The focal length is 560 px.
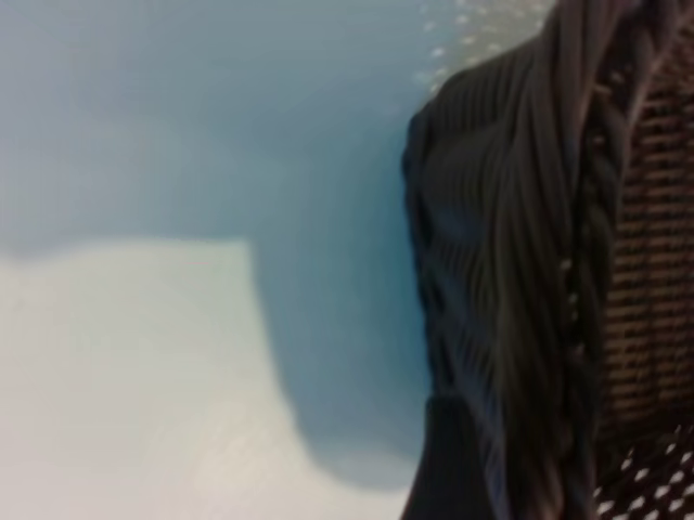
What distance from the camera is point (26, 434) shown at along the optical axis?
0.478ft

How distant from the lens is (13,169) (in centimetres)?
13.6

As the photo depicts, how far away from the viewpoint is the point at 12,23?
13.2cm

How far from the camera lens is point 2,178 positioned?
135 millimetres

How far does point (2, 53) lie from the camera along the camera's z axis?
0.132m

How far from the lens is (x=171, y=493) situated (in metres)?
0.161

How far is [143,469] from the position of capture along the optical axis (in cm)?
15.8

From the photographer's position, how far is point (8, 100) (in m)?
0.133

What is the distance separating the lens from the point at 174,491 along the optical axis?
161 millimetres
